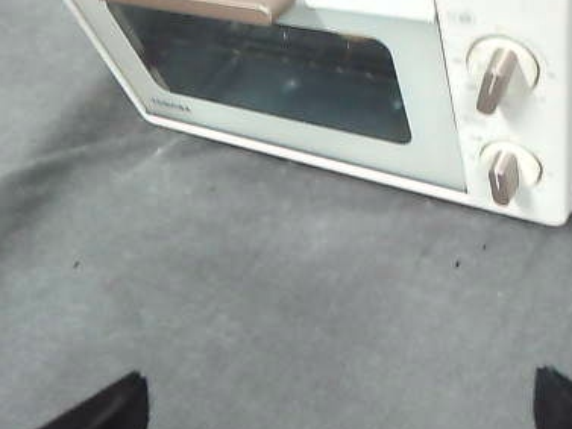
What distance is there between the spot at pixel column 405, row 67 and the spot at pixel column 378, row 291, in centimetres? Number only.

16

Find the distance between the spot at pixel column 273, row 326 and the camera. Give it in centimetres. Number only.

47

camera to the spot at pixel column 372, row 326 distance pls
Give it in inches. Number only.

17

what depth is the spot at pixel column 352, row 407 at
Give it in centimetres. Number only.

42

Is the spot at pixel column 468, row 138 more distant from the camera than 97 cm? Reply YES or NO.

NO

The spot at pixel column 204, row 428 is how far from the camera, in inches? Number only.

17

